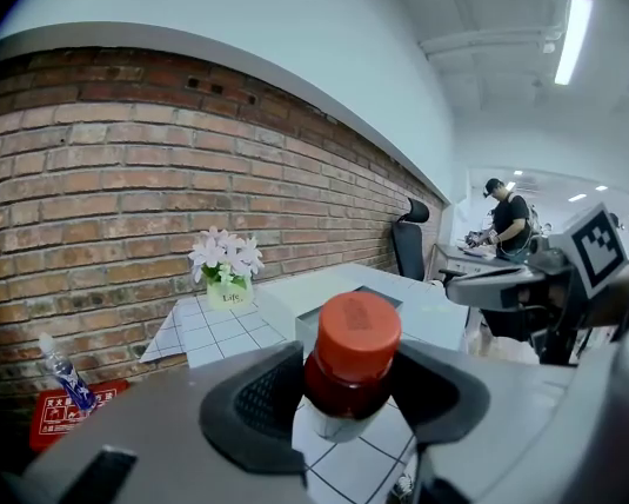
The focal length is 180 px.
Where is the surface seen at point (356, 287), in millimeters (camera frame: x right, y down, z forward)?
(112, 96, 458)

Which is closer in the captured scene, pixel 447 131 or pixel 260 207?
pixel 260 207

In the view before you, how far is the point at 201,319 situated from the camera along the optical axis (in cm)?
38.9

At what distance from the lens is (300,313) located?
0.326 m

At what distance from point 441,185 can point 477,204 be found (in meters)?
2.464

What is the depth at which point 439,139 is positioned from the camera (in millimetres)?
1428

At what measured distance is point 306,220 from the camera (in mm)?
737

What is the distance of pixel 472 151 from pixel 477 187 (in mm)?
1429

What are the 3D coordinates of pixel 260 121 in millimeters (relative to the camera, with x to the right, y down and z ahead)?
(-194, -438, 526)

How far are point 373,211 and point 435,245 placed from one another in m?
1.928

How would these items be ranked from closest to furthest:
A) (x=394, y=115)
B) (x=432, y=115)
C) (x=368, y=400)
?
1. (x=368, y=400)
2. (x=394, y=115)
3. (x=432, y=115)

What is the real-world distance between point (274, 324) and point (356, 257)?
73.4 centimetres

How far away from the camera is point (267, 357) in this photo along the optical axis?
8.5cm

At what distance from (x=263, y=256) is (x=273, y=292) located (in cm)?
27.9

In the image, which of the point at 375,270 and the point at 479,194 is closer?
the point at 375,270

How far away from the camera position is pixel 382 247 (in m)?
1.208

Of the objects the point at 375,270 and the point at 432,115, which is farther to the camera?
the point at 432,115

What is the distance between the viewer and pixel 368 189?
0.984 metres

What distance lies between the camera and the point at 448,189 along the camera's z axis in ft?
6.573

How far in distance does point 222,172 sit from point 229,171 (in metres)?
0.022

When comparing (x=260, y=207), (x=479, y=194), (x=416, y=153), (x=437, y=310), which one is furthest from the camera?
(x=479, y=194)

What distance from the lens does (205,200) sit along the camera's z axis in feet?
1.581

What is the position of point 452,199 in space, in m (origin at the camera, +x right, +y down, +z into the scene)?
(2.143, -0.853, 2.258)
